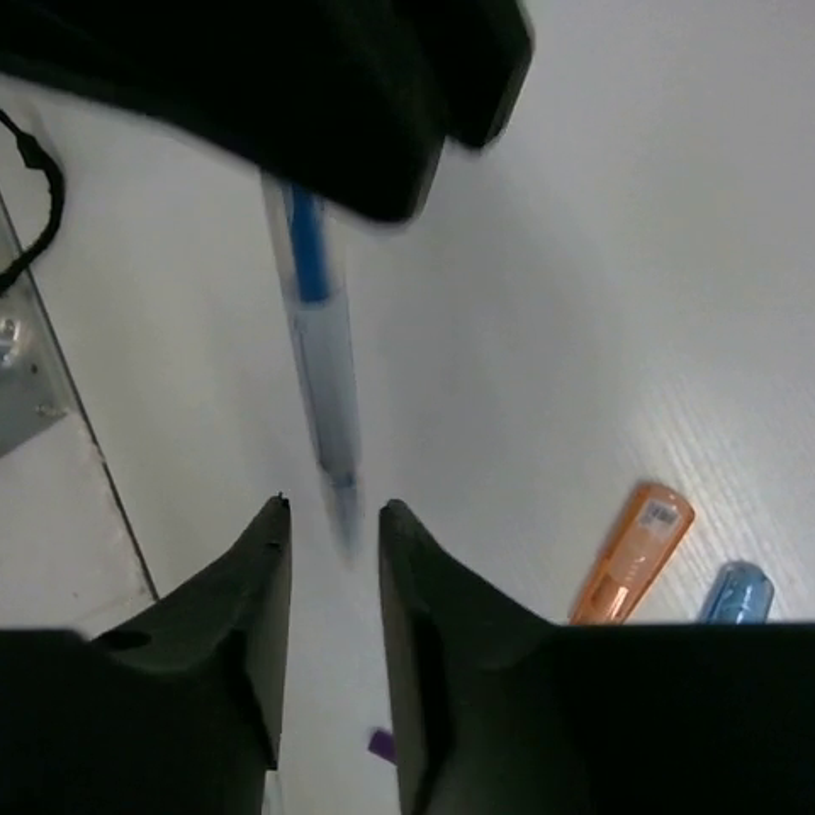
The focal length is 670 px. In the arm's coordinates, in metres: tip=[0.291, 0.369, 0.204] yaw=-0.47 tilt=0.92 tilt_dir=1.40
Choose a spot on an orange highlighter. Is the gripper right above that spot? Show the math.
Orange highlighter: pixel (654, 522)
Going straight down, the gripper lands at: (491, 459)
Error right in the picture ≈ 0.077 m
Error up in the picture ≈ -0.027 m
Picture right, in the arm's axes = (cos(yaw), sin(yaw)) = (cos(-0.47), sin(-0.47)) = (0.892, -0.453)
Picture up, in the arm's axes = (-sin(yaw), cos(yaw)) = (0.453, 0.892)
Move = error right * picture right + error up * picture up = 0.077 * (0.892, -0.453) + (-0.027) * (0.453, 0.892) = (0.056, -0.059) m
Target = tip + move = (0.291, 0.369) + (0.056, -0.059) = (0.347, 0.310) m
Distance to move = sqrt(0.056^2 + (-0.059)^2) = 0.081 m
Lined up (within 0.02 m)? 0.081 >= 0.02, so no
